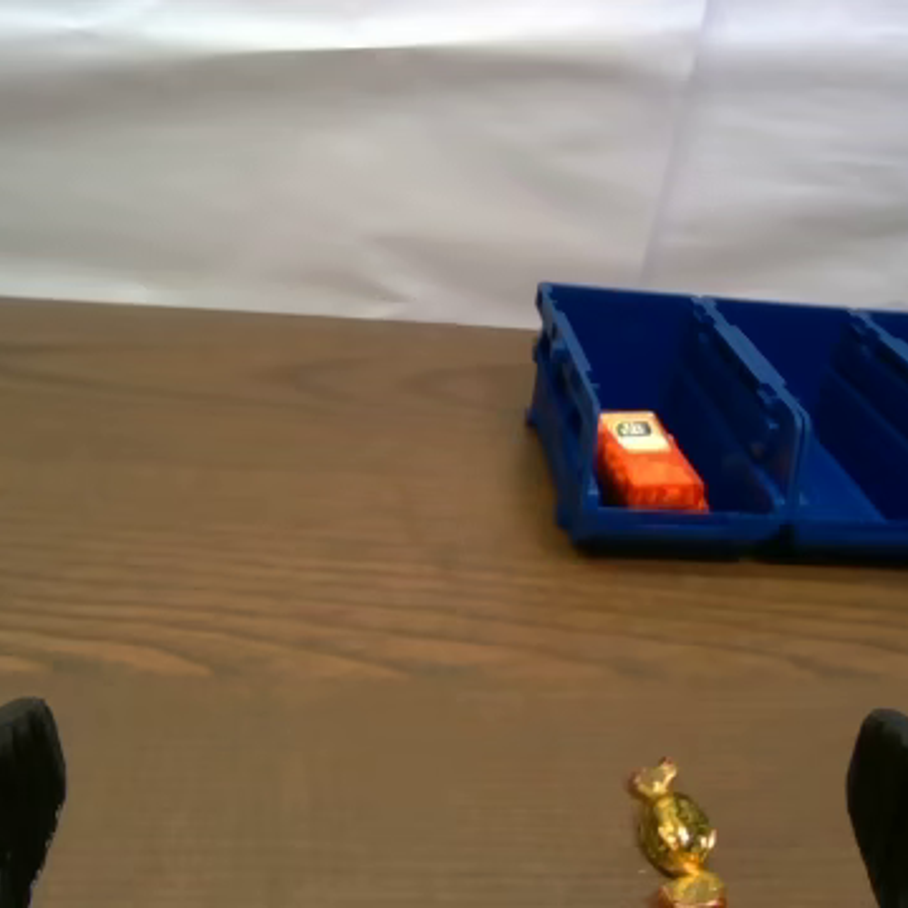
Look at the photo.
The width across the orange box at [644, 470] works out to 4 centimeters.
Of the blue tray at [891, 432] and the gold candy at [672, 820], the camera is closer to the gold candy.
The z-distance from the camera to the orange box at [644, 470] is 38 centimeters.
